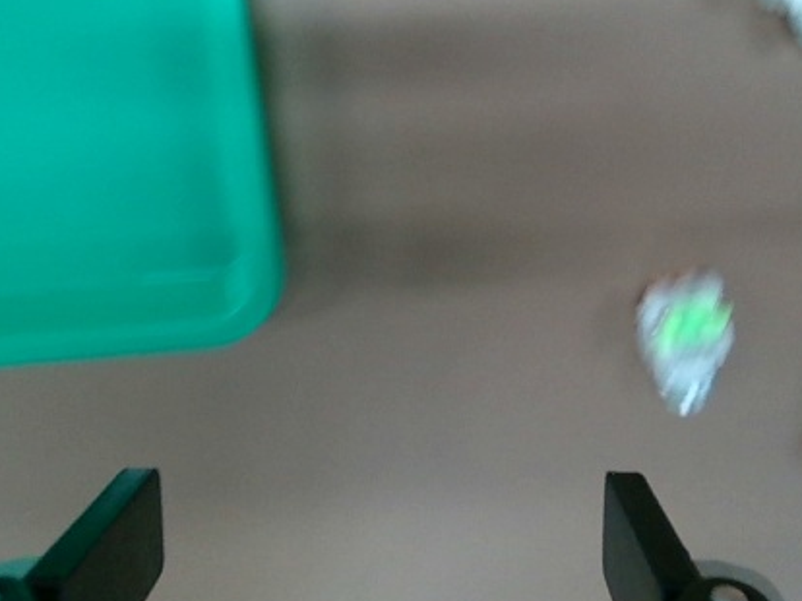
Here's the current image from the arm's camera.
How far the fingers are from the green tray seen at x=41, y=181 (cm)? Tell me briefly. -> 26.3 cm, roughly.
